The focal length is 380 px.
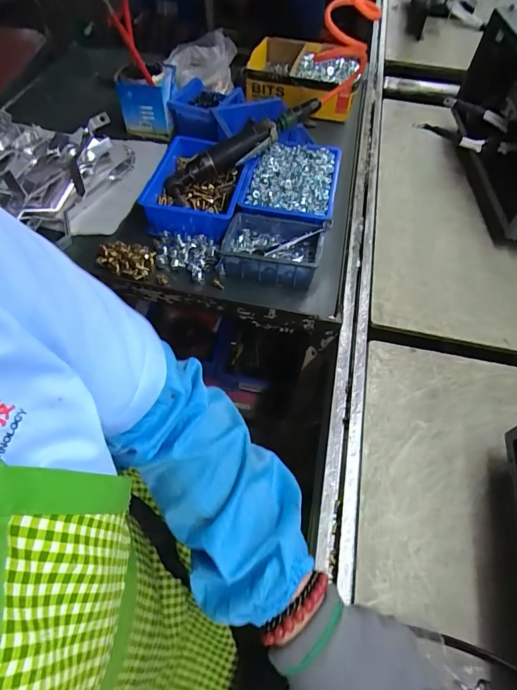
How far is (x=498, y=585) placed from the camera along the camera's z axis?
388 millimetres

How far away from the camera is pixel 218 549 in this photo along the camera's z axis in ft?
0.916

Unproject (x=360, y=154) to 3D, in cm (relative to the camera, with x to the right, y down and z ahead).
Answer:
(21.8, -40.8, 81.9)

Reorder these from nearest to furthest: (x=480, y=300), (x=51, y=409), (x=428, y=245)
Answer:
(x=51, y=409), (x=480, y=300), (x=428, y=245)

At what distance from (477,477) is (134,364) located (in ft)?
1.353

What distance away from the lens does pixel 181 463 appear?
309mm

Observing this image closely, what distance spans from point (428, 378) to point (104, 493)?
43.4 centimetres

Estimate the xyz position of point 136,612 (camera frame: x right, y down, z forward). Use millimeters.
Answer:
(-118, 259, 369)

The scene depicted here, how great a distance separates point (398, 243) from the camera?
65.8 centimetres

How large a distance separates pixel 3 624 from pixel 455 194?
851 millimetres

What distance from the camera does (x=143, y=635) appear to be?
1.237 ft

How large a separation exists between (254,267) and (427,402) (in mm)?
306

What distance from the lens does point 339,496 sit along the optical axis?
444 mm

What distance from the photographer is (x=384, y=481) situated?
44.1 centimetres

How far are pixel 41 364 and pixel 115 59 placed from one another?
1127 millimetres

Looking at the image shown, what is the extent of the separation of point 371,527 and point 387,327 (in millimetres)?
278

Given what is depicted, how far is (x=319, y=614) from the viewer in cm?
27.7

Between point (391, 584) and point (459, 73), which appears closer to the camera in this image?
point (391, 584)

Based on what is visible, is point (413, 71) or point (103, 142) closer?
point (103, 142)

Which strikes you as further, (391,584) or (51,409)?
(391,584)

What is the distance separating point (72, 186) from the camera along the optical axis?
0.658m

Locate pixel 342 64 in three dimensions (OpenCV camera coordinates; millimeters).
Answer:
(190, -636, 868)

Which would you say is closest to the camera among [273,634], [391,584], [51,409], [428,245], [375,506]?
[51,409]
